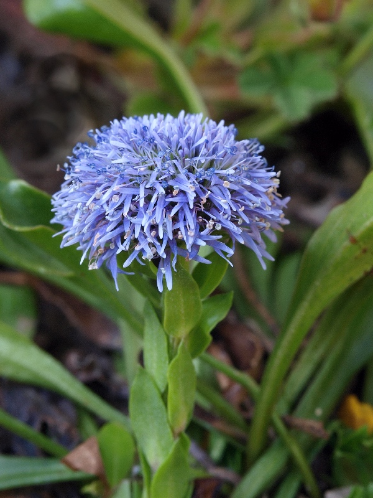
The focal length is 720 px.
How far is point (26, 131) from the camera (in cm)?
14.6
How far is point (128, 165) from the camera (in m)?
0.072
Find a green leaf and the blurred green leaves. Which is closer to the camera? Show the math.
Green leaf: pixel (149, 419), depth ≈ 7.8 cm
Blurred green leaves: pixel (291, 81), depth ≈ 12.4 cm
Depths: 7.8 < 12.4
Answer: green leaf
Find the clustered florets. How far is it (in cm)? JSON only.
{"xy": [167, 193], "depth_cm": 7.2}
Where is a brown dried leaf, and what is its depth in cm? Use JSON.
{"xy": [307, 426], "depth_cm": 9.0}
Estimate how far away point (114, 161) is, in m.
0.071
